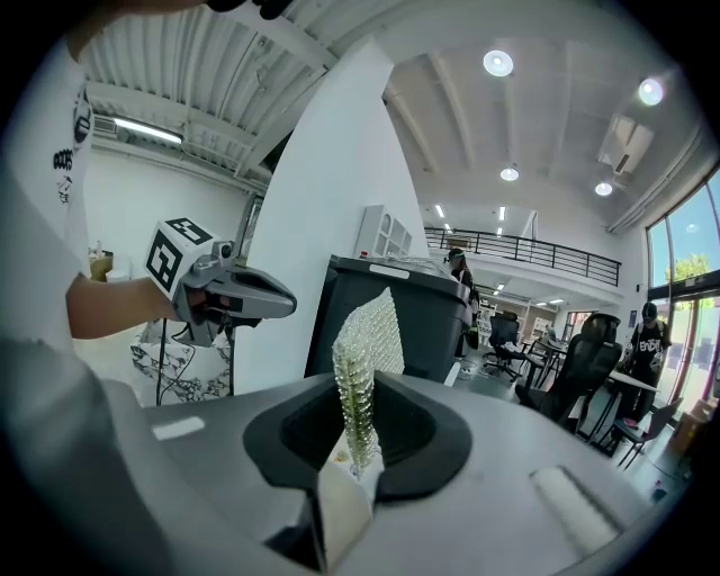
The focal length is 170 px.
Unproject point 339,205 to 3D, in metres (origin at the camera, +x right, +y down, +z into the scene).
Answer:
(-0.085, -0.325, 0.635)

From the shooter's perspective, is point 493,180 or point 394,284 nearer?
point 394,284

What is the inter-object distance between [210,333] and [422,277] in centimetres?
47.0

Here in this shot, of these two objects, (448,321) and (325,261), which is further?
(325,261)

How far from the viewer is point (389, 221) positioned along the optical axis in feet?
6.45

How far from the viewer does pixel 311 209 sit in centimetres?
53.3

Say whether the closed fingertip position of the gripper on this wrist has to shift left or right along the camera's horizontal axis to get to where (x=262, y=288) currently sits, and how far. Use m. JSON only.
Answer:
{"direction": "left", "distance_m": 0.130}

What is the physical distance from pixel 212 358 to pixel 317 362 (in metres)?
0.48

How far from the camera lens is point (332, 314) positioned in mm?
657

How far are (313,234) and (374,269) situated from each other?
0.24 metres

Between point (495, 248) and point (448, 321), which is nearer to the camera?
point (448, 321)

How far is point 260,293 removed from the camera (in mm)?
186

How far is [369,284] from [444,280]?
0.25 m

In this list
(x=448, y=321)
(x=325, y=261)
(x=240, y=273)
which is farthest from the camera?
(x=325, y=261)

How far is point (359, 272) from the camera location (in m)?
0.61

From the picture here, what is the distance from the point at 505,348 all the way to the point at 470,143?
4745 mm

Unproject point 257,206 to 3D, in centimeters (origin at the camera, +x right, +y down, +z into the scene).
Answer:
(-122.2, -94.8, 171.3)

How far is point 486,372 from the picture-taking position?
215.5cm

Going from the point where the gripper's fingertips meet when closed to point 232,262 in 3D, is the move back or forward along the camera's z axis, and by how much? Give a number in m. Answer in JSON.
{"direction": "forward", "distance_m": 0.093}

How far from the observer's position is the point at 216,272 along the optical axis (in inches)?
6.72

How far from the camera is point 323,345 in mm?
662

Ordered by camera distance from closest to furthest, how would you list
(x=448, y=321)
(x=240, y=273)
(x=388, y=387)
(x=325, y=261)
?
(x=388, y=387) → (x=240, y=273) → (x=448, y=321) → (x=325, y=261)

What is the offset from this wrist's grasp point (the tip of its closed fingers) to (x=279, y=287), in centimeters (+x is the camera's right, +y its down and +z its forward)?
(-10.3, -5.2, 11.1)

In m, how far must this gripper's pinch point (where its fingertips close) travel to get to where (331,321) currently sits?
0.57

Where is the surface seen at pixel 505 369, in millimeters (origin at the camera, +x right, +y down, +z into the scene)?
(2450, 1404, 2165)

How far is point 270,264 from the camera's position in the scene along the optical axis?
48.3 centimetres

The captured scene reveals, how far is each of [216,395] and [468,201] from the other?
21.011 ft
